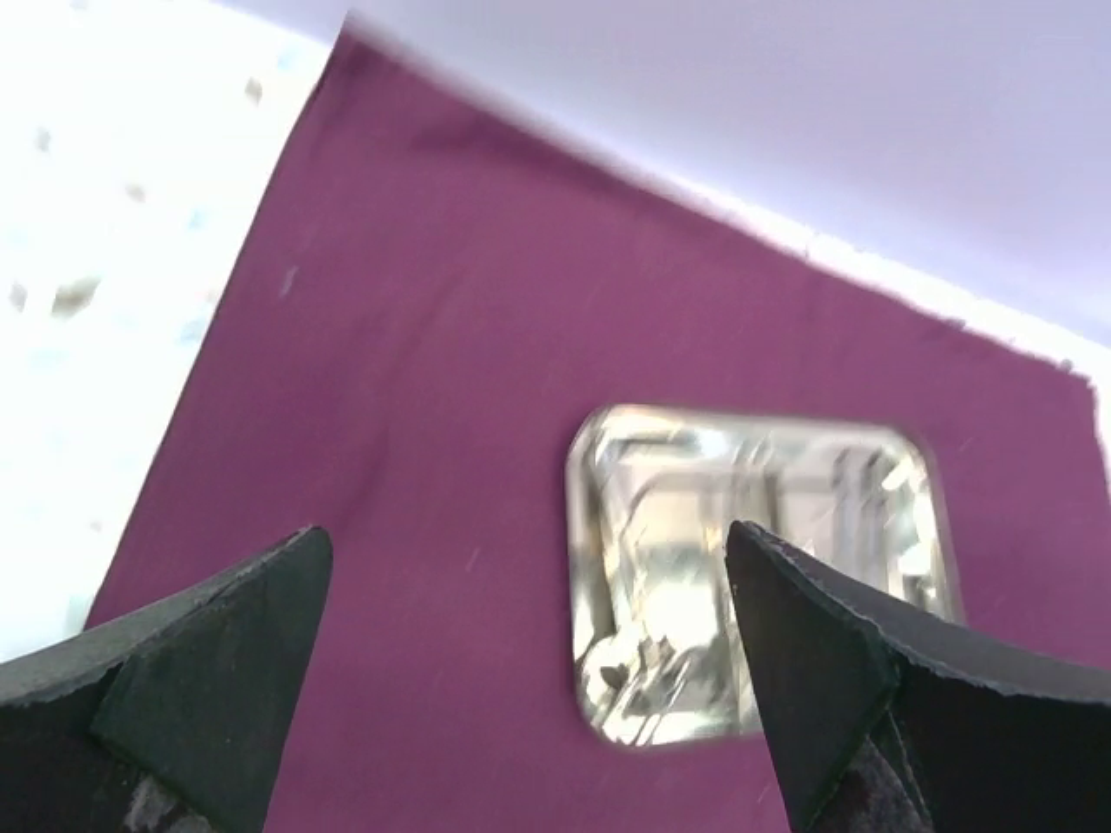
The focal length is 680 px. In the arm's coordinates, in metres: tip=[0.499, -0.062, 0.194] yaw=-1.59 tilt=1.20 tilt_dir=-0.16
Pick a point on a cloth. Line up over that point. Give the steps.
Cloth: pixel (448, 287)
Going straight down, the gripper lands at: (409, 596)
Offset right in the image ≈ 0.008 m
Offset up in the image ≈ 0.155 m
Image right, in the arm's axes = (cos(yaw), sin(yaw)) = (cos(-1.59), sin(-1.59)) = (-0.019, -1.000)
Image up, in the arm's axes = (-sin(yaw), cos(yaw)) = (1.000, -0.019)
Move = offset right * image right + offset up * image up = 0.008 * (-0.019, -1.000) + 0.155 * (1.000, -0.019) = (0.155, -0.011) m
Target = tip + move = (0.499, -0.062) + (0.155, -0.011) = (0.654, -0.073) m
Length of the move = sqrt(0.155^2 + (-0.011)^2) = 0.155 m
Lined up before the move (within 0.02 m)? 0.155 >= 0.02, so no
